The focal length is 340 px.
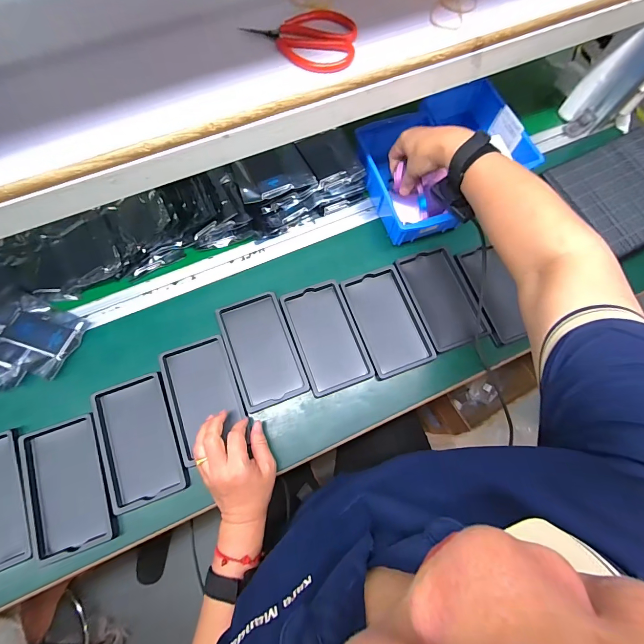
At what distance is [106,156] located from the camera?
31.9cm

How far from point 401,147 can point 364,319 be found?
0.845ft

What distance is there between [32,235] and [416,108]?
65.4cm

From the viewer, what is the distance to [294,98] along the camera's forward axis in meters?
0.353

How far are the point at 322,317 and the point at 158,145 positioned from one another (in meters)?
0.296

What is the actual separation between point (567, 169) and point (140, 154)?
1.842 ft

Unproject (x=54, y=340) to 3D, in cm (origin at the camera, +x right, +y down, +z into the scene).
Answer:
(-37.4, 2.6, 47.6)

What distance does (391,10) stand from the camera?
39.4cm

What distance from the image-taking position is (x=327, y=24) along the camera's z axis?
37.1cm

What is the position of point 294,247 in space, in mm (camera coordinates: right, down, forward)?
(-44, -121, 558)

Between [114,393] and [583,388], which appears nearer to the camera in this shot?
[583,388]

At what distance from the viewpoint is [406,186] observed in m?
0.536

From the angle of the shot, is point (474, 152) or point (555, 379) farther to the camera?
point (474, 152)

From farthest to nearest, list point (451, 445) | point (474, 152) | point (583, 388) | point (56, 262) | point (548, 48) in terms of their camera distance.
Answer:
point (451, 445), point (56, 262), point (548, 48), point (474, 152), point (583, 388)

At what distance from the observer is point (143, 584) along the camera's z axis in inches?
38.43

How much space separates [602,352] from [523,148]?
457 mm

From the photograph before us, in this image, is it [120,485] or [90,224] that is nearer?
[120,485]

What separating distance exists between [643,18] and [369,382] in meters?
0.672

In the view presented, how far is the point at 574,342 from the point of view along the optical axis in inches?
10.84

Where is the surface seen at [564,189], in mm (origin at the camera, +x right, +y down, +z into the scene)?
(349, -191, 491)

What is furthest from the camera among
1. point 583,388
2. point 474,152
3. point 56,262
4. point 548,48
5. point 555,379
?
point 56,262

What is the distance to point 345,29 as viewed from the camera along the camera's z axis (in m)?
0.370

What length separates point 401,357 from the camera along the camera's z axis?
0.496 metres
